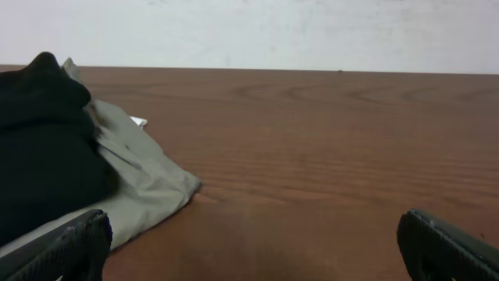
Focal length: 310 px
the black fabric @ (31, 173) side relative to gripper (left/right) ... left
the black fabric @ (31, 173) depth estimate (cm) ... 24
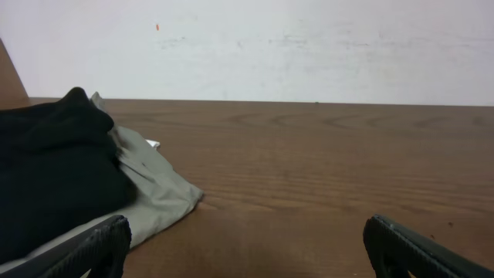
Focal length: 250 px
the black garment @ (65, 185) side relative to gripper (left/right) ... left
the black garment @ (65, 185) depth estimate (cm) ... 24
